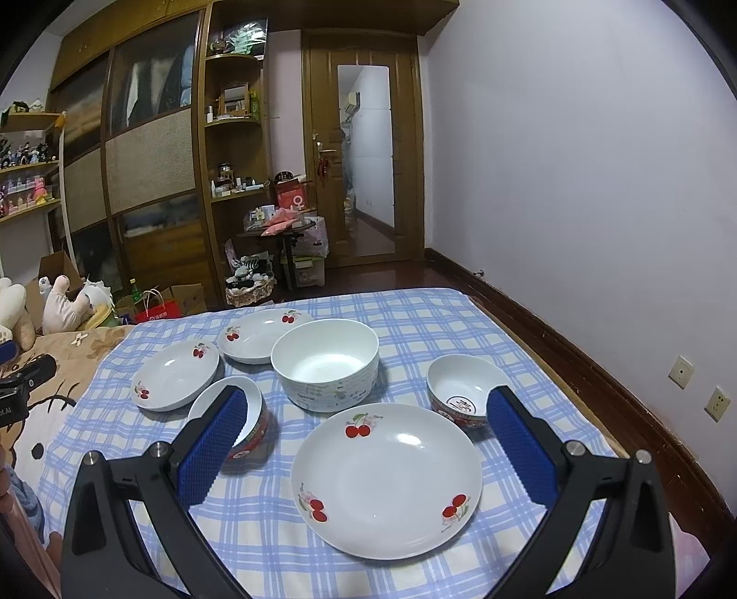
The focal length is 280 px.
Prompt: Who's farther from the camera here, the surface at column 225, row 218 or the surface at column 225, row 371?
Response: the surface at column 225, row 218

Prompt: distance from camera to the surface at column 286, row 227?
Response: 50.3 inches

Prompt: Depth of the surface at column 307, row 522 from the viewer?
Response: 7.6 inches

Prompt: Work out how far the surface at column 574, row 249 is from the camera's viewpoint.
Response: 36.6 inches

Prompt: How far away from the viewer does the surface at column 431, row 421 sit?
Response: 11.8 inches

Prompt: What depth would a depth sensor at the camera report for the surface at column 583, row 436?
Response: 10.2 inches

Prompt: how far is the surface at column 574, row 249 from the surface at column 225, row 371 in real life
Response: 49.3 inches

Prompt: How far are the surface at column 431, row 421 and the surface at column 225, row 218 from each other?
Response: 64.3 inches

